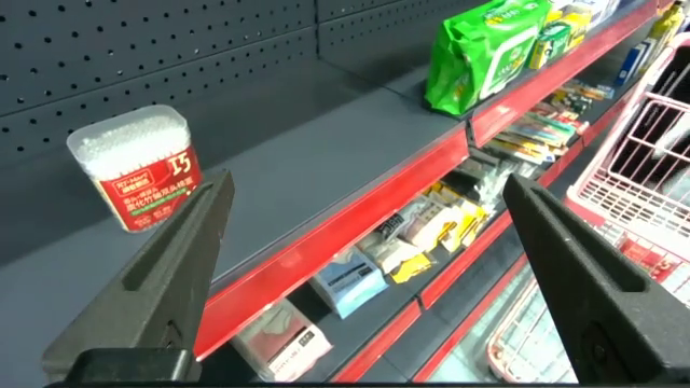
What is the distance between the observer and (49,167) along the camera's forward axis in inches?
16.92

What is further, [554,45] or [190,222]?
[554,45]

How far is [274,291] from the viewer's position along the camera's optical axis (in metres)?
0.320

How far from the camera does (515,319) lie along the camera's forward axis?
47.31 inches

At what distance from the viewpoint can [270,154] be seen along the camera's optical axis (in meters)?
0.419

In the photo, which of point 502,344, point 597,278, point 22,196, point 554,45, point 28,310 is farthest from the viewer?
point 502,344

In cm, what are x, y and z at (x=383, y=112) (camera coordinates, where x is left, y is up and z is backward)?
(-5.6, 11.8, -48.5)

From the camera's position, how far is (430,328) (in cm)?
110.2

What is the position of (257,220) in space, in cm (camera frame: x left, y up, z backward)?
(8.1, -2.1, -33.7)

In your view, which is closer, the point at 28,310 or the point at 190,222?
the point at 190,222

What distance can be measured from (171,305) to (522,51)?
20.93 inches

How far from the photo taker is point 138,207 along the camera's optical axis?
316 millimetres

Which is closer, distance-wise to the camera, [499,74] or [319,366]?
[499,74]

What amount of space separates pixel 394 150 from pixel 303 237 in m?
0.158

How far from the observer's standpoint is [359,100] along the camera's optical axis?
512 mm

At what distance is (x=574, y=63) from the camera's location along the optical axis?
63.5cm

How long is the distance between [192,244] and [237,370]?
642mm

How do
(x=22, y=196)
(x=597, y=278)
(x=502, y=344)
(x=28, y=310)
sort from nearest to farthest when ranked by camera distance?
(x=597, y=278), (x=28, y=310), (x=22, y=196), (x=502, y=344)

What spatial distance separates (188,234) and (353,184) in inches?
11.00

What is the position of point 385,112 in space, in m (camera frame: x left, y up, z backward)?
(-0.059, 0.118, -0.485)

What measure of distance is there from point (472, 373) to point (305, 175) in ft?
3.334

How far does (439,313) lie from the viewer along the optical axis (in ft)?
3.720

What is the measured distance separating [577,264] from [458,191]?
857 millimetres
